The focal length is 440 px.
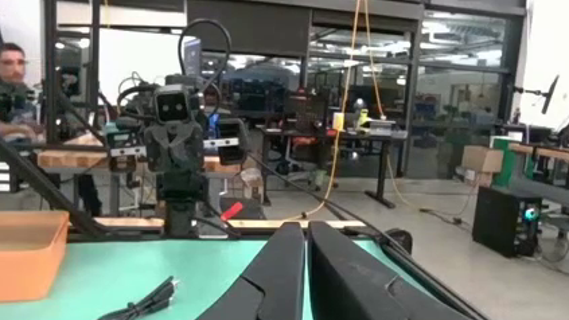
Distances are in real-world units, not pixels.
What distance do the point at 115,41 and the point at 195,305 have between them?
340.6cm

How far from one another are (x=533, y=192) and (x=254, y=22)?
286.8 cm

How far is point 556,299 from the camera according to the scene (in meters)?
2.481

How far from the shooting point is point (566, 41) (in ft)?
14.857

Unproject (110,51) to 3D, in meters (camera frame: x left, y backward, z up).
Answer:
(1.393, -3.473, 0.867)

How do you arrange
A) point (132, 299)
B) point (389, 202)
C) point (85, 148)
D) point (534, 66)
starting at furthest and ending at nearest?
point (534, 66), point (389, 202), point (85, 148), point (132, 299)

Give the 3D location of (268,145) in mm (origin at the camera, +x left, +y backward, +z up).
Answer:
(158, -4177, 134)

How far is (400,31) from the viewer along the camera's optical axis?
4874mm

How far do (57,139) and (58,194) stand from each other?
4.528 feet

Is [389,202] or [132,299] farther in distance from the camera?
[389,202]

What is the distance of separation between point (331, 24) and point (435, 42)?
1.311 metres

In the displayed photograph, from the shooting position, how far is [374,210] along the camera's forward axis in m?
4.005

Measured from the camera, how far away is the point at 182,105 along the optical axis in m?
0.601

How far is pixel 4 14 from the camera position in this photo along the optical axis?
3505mm

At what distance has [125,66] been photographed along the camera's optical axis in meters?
3.520

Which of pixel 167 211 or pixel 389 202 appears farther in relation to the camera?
pixel 389 202

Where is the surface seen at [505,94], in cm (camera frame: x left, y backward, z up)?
(-264.0, -532.1, 78.2)

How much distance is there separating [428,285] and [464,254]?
2729 millimetres

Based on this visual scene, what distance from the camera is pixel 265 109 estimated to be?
14.462ft

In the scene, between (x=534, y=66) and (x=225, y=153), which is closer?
(x=225, y=153)

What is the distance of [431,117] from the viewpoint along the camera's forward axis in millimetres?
5175

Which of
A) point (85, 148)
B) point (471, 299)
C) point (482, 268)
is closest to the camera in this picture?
point (85, 148)

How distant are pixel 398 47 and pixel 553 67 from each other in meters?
1.569
